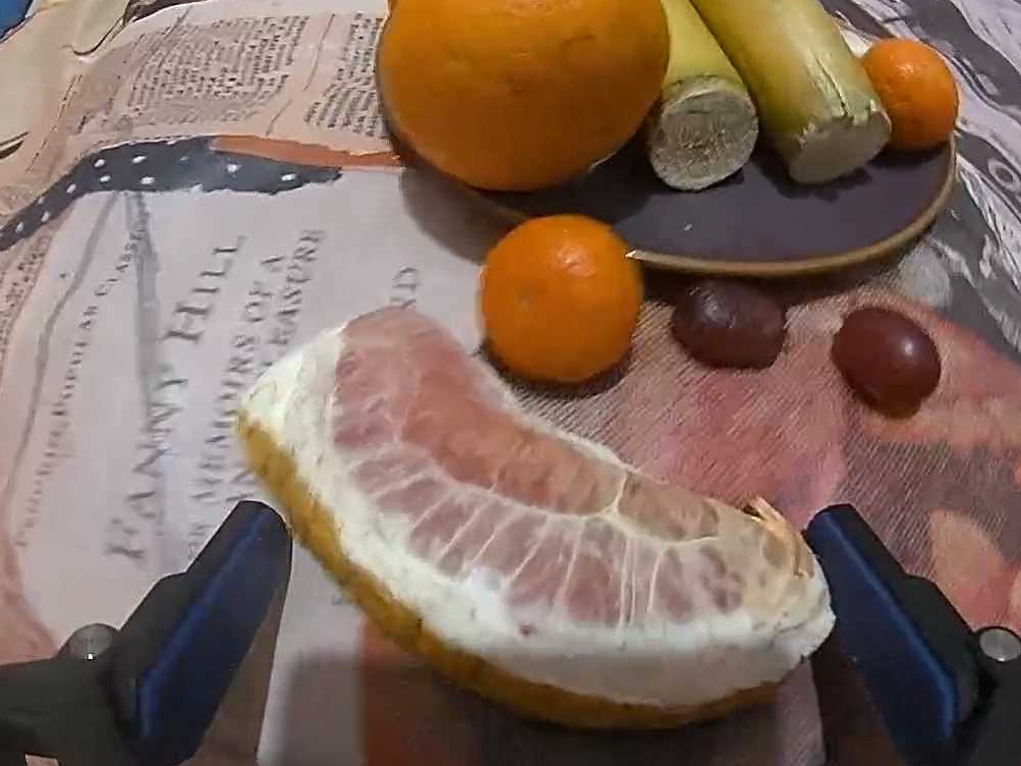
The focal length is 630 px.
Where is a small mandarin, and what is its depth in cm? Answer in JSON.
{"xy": [563, 298], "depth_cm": 11.6}
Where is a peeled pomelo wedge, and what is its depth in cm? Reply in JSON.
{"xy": [537, 543], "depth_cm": 9.3}
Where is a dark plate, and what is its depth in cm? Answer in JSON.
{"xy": [802, 217], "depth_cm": 16.4}
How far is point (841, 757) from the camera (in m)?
0.085
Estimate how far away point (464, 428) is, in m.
0.108
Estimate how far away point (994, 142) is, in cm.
19.2
